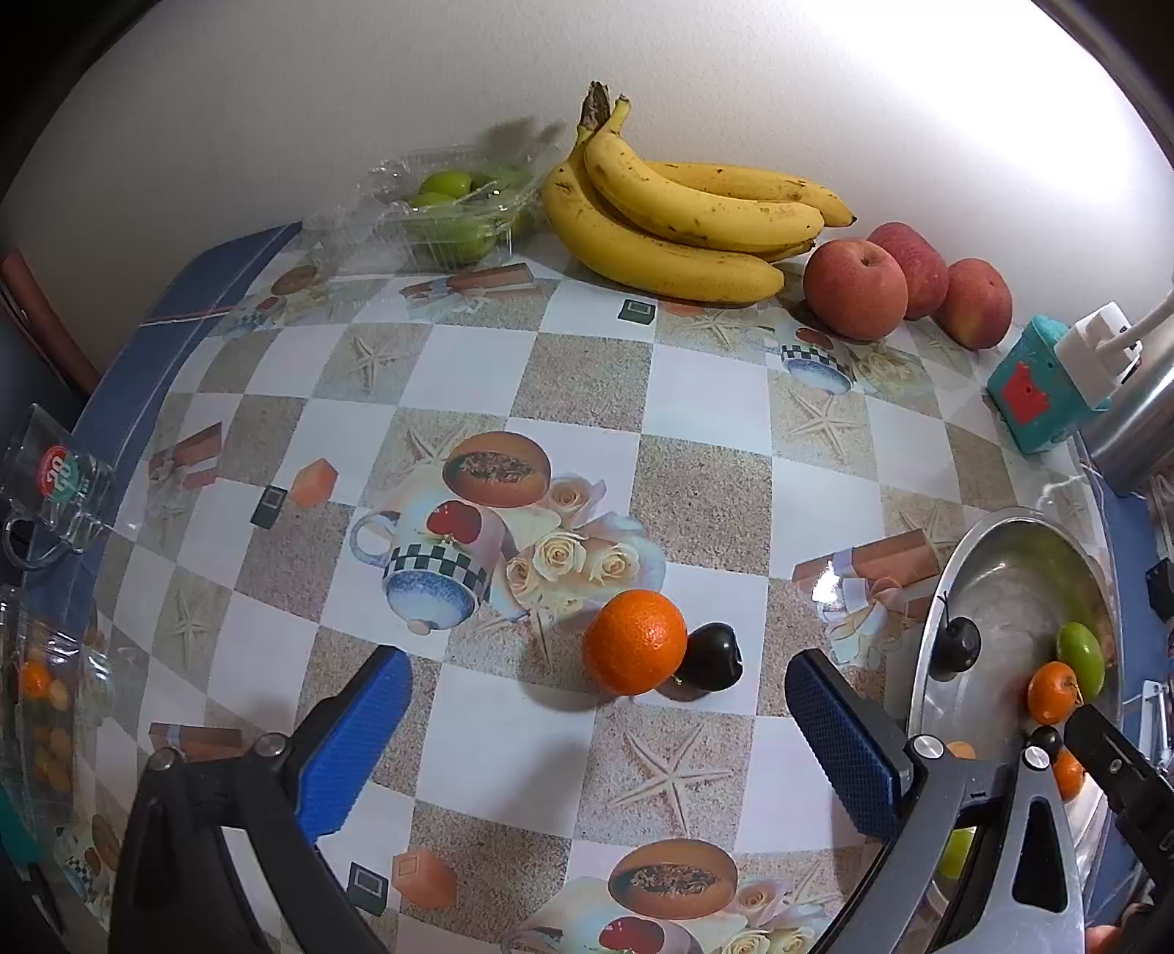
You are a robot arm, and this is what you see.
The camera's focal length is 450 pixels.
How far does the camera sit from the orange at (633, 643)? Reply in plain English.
The orange at (633, 643) sits about 0.148 meters away.
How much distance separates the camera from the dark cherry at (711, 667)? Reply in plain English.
About 0.161 meters from the camera.
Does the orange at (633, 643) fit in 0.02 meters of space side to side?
no
